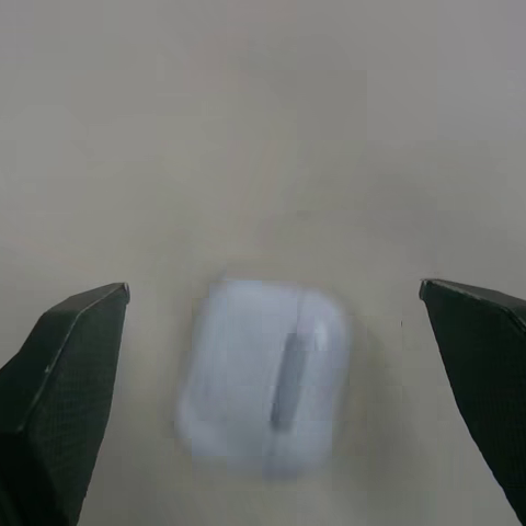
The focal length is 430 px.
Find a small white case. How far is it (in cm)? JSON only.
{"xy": [262, 377], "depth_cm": 10.3}
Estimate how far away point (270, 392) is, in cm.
10.1
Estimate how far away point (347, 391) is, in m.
0.102
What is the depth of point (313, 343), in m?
0.105
